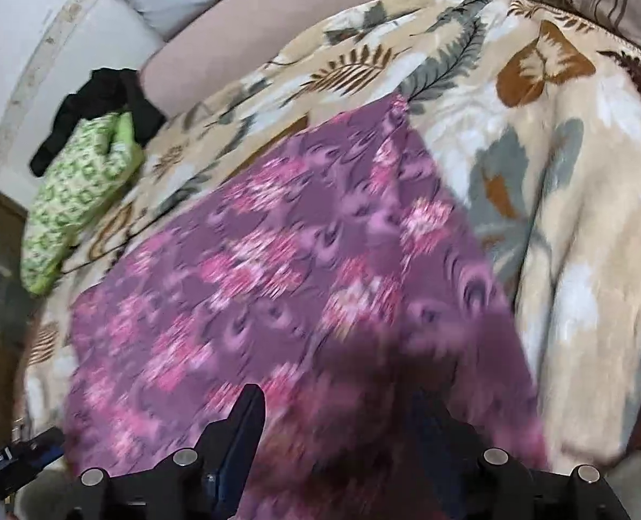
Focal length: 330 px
Q1. Camera distance of the surface at (x=67, y=181)? Use a full sentence.
A1. The image puts the surface at (x=67, y=181) at a depth of 22.0 inches.

Q2. How far does the camera sit from the surface at (x=501, y=343)? Use a full sentence.
A2. The camera is separated from the surface at (x=501, y=343) by 4.7 inches.

Q3. Please tell me the depth of the surface at (x=437, y=229) as seen from the camera. Use a full sentence.
A3. The camera depth at the surface at (x=437, y=229) is 6.4 inches.

Q4. Work out whether the surface at (x=553, y=356) or the surface at (x=245, y=107) is the more distant one. Use a full sentence.
A4. Of the surface at (x=553, y=356) and the surface at (x=245, y=107), the camera is farther from the surface at (x=245, y=107).

Q5. how far away is the surface at (x=193, y=56) from the camera in this shot
Use a full sentence.
A5. Relative to the camera, the surface at (x=193, y=56) sits at a depth of 21.5 inches.

Q6. how far is it the surface at (x=553, y=356) to the surface at (x=501, y=343)
Use a full sentence.
A6. The segment joining the surface at (x=553, y=356) and the surface at (x=501, y=343) has a length of 1.0 inches.

Q7. The surface at (x=197, y=75) — depth? Use a full sentence.
A7. The depth of the surface at (x=197, y=75) is 22.1 inches.

Q8. Compute the norm of the vector from the surface at (x=197, y=75) to the surface at (x=67, y=181). Use a full sentence.
A8. The distance separating the surface at (x=197, y=75) and the surface at (x=67, y=181) is roughly 14.1 inches.

